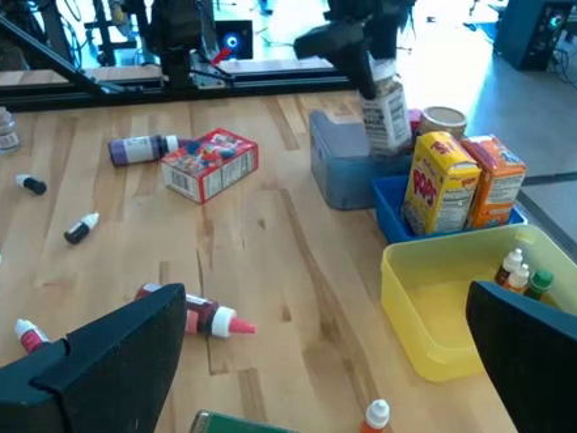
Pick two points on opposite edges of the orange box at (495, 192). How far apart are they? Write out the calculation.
Physical span ≈ 9.7 cm
Opposite edges: (491, 137), (498, 225)
Span in pixels = √((498 − 491)² + (225 − 137)²) = 88 px
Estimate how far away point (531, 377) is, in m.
0.083
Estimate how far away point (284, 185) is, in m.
0.604
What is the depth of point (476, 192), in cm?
44.9
